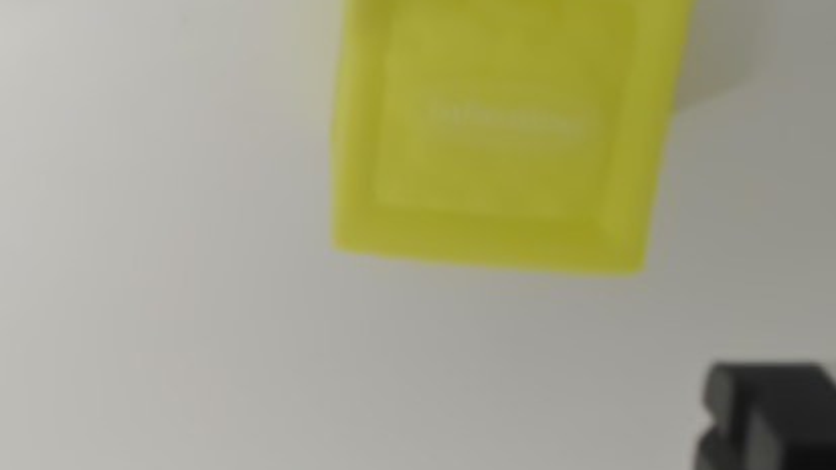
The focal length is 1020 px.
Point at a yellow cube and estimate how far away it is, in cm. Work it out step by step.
Pixel: (509, 47)
Edges: (338, 77), (670, 105)
Span in pixels = √((670 − 338)² + (105 − 77)²) = 333 px
Physical span ≈ 5.3 cm
Depth = focal length × physical span / span in pixels = 1020 × 5.3 / 333 = 16.2 cm
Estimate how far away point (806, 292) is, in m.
0.23
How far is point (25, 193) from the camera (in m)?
0.23
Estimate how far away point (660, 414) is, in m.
0.24
